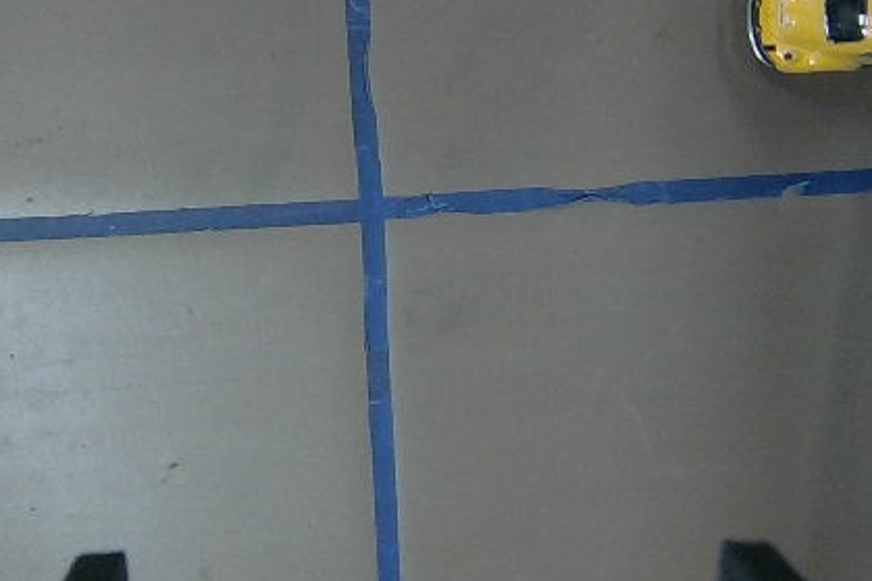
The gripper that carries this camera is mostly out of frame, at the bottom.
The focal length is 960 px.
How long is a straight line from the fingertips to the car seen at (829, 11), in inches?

Looks like 11.9 inches.

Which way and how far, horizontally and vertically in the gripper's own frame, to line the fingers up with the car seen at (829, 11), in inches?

The gripper should go 6.8 inches to the right and 4.7 inches up.

